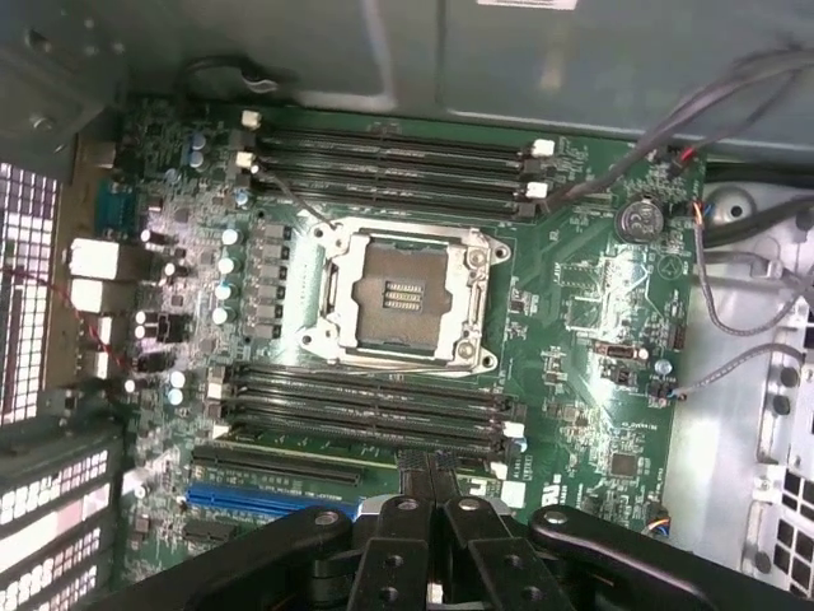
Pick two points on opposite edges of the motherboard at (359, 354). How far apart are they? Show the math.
Actual span ≈ 29.0 cm
Edges: (128, 339), (680, 376)
Span in pixels = √((680 − 128)² + (376 − 339)²) = 553 px
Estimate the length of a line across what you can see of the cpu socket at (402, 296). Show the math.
Actual span ≈ 8.3 cm
Edges: (322, 288), (484, 305)
Span in pixels = √((484 − 322)² + (305 − 288)²) = 163 px
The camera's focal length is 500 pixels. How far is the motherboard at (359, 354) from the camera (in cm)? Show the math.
Distance from the camera = focal length × actual span / span in pixels = 500 × 29.0 / 553 = 26.2 cm
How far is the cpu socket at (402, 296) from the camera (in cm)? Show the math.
Distance from the camera = focal length × actual span / span in pixels = 500 × 8.3 / 163 = 25.5 cm
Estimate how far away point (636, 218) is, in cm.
24.7
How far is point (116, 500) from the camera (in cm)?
27.1
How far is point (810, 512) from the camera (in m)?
0.23
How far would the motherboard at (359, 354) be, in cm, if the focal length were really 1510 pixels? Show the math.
Distance from the camera = focal length × actual span / span in pixels = 1510 × 29.0 / 553 = 79.2 cm
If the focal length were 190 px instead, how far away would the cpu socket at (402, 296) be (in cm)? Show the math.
Distance from the camera = focal length × actual span / span in pixels = 190 × 8.3 / 163 = 9.7 cm
